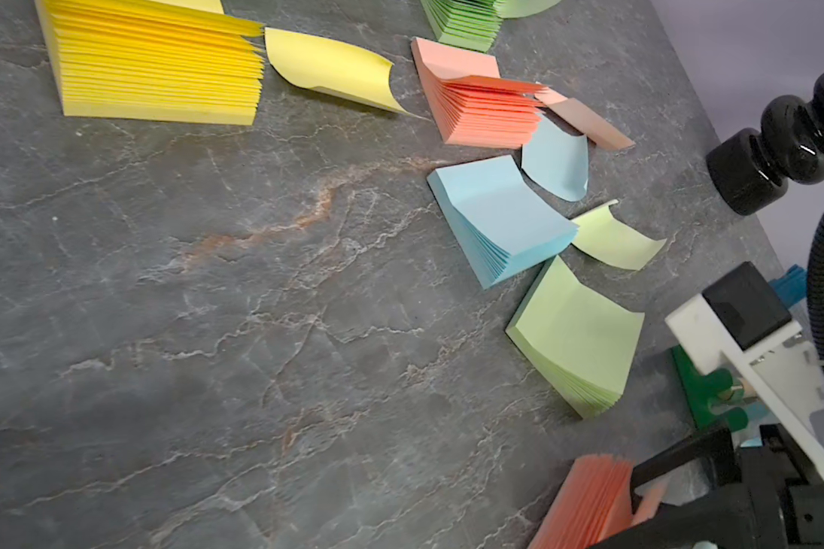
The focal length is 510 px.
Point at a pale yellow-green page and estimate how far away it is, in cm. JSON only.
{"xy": [609, 241], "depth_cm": 40.7}
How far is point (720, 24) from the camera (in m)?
0.71
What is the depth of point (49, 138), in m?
0.20
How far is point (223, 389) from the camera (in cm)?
20.5
